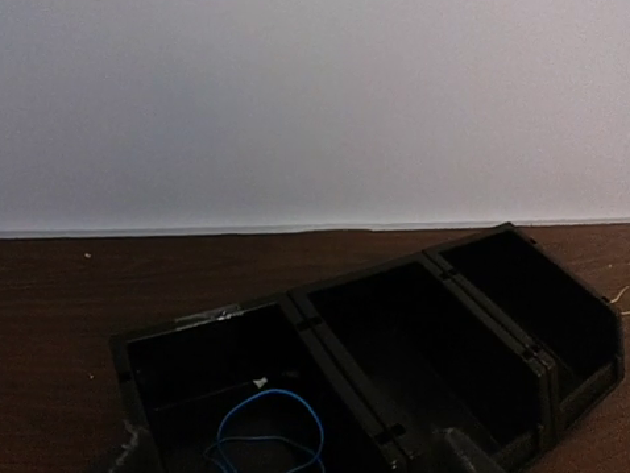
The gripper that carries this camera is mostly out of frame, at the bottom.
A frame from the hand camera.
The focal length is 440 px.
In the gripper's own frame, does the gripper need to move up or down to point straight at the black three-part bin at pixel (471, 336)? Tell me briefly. Shift down.
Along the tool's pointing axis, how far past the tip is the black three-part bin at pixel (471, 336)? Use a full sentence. The approach depth from the fingertips to the black three-part bin at pixel (471, 336) is about 0.173 metres.
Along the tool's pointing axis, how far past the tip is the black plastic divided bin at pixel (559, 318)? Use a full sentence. The approach depth from the fingertips to the black plastic divided bin at pixel (559, 318) is about 0.220 metres.
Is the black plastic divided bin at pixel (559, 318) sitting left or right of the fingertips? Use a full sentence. To line up with the black plastic divided bin at pixel (559, 318), the gripper must shift right.
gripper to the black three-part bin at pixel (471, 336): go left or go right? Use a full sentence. With the gripper as reference, the black three-part bin at pixel (471, 336) sits to the right.
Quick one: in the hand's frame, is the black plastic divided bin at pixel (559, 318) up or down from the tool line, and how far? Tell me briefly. It's 0.132 metres down.
